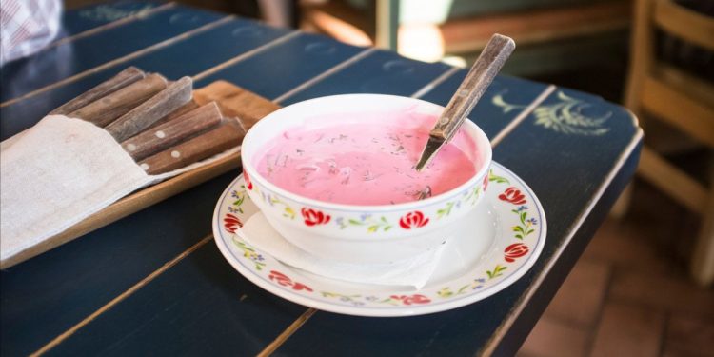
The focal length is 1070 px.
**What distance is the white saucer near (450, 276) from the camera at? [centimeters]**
I'd say 62.3 cm.

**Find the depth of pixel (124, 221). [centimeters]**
Around 72.1 cm.

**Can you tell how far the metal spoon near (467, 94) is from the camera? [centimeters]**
That's 67.5 cm.

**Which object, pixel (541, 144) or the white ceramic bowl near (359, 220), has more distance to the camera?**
It would be pixel (541, 144).

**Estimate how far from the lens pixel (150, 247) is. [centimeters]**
Looks like 69.4 cm.

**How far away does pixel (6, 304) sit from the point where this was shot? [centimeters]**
The depth is 64.7 cm.

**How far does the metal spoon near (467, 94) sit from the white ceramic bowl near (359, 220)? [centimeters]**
It's about 13.4 cm.

